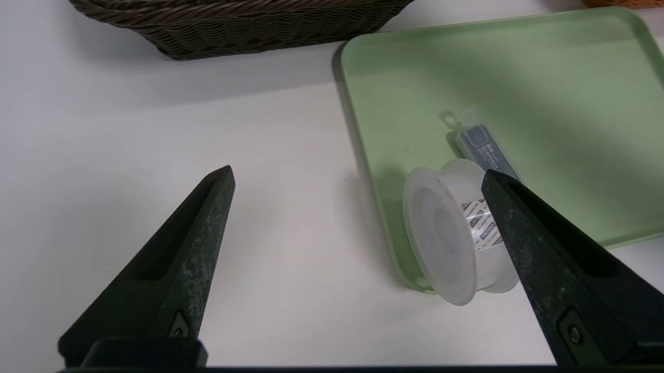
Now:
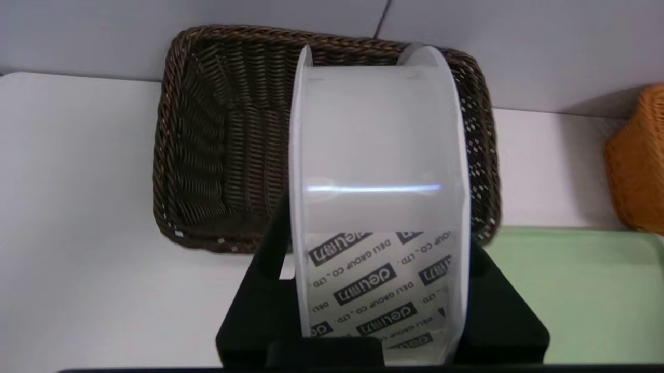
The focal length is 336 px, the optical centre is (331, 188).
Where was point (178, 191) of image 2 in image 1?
out of view
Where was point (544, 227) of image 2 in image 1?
[506, 21]
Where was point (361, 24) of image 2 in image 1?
out of view
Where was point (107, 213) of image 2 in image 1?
[34, 72]
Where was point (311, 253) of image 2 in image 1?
moved
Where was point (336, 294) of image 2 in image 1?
moved
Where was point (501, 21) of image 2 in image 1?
out of view
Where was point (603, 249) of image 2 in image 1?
[571, 32]
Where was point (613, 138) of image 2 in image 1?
out of view
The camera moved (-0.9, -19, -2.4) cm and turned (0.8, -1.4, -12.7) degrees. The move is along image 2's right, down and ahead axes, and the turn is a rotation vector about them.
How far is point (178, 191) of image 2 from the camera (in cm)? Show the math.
Match in image 1: out of view, so can't triangulate
Depth: about 27.7 cm
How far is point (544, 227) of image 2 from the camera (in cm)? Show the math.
Match in image 1: (506, 21)
Lens distortion: small
Corrected for the turn = (506, 21) rotated by (-0.8, 1.4, 12.7) degrees = (548, 68)
Parallax in y = 68 - 227 = -159 px
Pixels from centre = 68 - 188 = -120 px
Depth = (focal length * move down - pixels from centre * move ahead) / parallax = (336 * (-19) - (-120) * (-2.4)) / (-159) = (-6384 - 288) / (-159) = -6672 / (-159) = 42.0 cm
